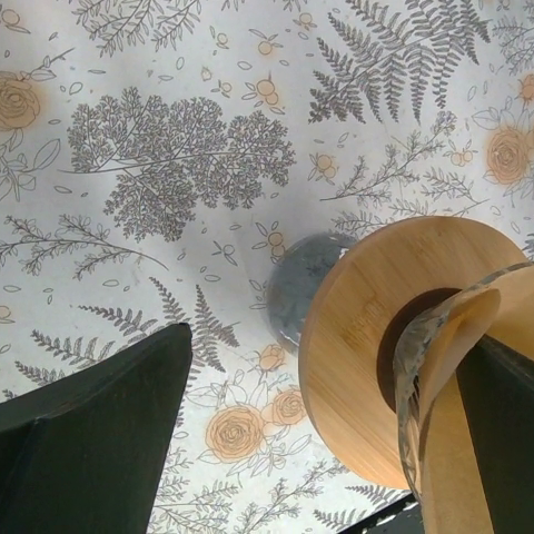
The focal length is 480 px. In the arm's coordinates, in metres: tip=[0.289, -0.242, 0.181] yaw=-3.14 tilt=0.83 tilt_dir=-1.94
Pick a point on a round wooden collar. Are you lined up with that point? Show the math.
Round wooden collar: at (424, 256)
Where the gripper would land if lowered vertically: (228, 273)
Gap right in the image ~ 0.055 m
Gap up in the image ~ 0.021 m
Image right, in the arm's axes = (cos(yaw), sin(yaw)) = (cos(-3.14), sin(-3.14)) = (-1.000, -0.002)
Image up, in the arm's axes = (-sin(yaw), cos(yaw)) = (0.002, -1.000)
Move = gap right * image right + gap up * image up = 0.055 * (-1.000, -0.002) + 0.021 * (0.002, -1.000) = (-0.055, -0.021) m
Target = tip + move = (0.289, -0.242) + (-0.055, -0.021) = (0.234, -0.263) m
Length of the move = sqrt((-0.055)**2 + (-0.021)**2) = 0.059 m
Lined up (within 0.02 m)? 0.059 >= 0.02, so no
